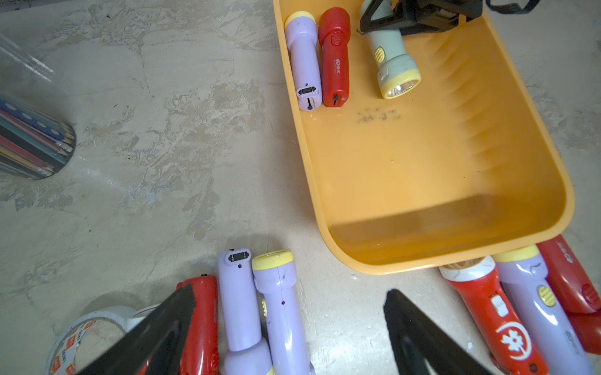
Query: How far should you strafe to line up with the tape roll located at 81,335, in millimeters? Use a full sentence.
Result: I need to move sideways to line up with the tape roll located at 81,335, and the move is 225 mm to the left.
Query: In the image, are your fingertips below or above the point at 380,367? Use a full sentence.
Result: In the image, the fingertips are above the point at 380,367.
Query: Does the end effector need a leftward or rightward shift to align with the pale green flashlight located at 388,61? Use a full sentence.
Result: To bring the tool in line with the pale green flashlight located at 388,61, nudge it right.
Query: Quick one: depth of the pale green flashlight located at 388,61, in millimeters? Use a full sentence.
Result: The distance between the camera and the pale green flashlight located at 388,61 comes out to 263 mm.
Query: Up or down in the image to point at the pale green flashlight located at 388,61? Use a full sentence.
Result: Aiming the end effector at the pale green flashlight located at 388,61 requires, in the camera image, a move up.
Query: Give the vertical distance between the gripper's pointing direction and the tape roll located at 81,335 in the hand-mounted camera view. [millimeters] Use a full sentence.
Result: The TCP, moving up or down in the tool frame to center on the tape roll located at 81,335, needs to go 150 mm down.
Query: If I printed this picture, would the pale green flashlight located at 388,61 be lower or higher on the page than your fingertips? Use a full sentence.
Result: The pale green flashlight located at 388,61 is higher in the picture.
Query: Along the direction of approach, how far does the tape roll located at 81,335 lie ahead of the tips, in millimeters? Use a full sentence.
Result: Looking down the gripper's axis, the fingertips are behind the tape roll located at 81,335 by 68 mm.
